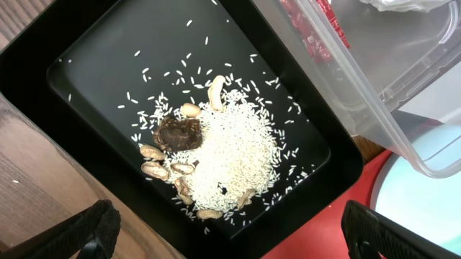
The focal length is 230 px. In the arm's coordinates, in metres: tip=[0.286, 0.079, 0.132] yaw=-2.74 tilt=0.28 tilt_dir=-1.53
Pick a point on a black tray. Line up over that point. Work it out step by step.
Black tray: pixel (85, 125)
Where the gripper would land: (215, 137)
Gap right in the picture ≈ -0.120 m
Gap up in the picture ≈ 0.013 m
Picture right, in the arm's axes = (cos(yaw), sin(yaw)) = (cos(-2.74), sin(-2.74)) = (-0.920, -0.391)
Picture up, in the arm's axes = (-sin(yaw), cos(yaw)) = (0.391, -0.920)
Move = gap right × picture right + gap up × picture up = -0.120 × (-0.920, -0.391) + 0.013 × (0.391, -0.920) = (0.115, 0.035) m
Goal = tip + move = (0.286, 0.079) + (0.115, 0.035) = (0.401, 0.114) m
Distance to move = √(0.115² + 0.035²) = 0.120 m
Lined up already (within 0.02 m)? 0.120 ≥ 0.02, so no
